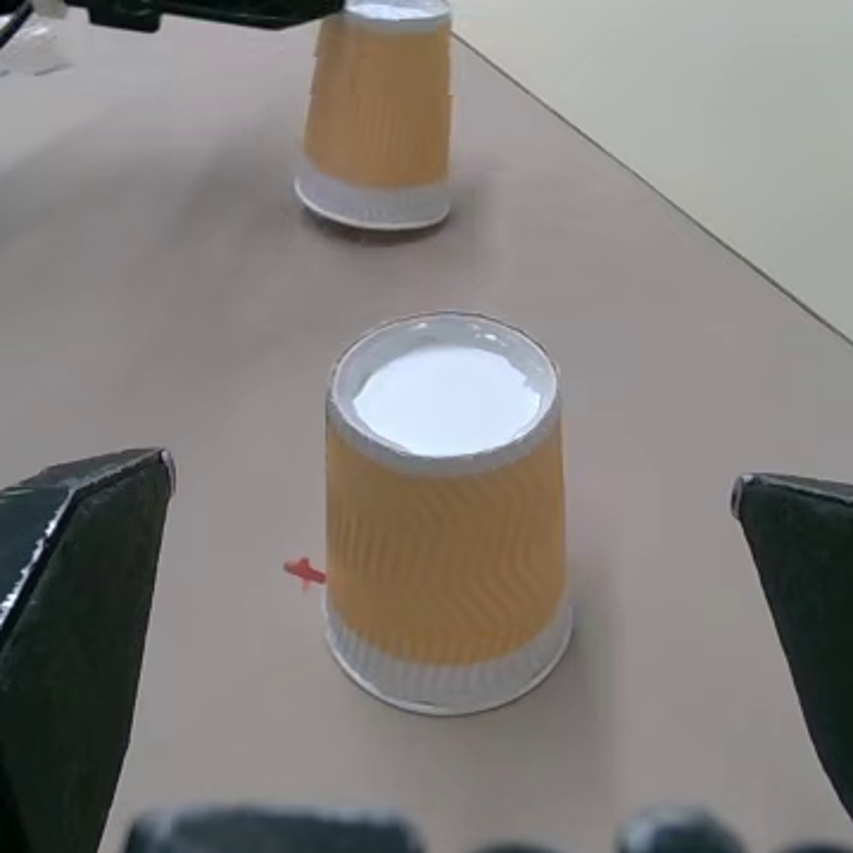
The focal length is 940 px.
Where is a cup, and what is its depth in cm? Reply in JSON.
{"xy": [450, 614], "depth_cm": 21.7}
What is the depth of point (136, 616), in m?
0.089
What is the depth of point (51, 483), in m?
0.079
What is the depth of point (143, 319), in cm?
36.9
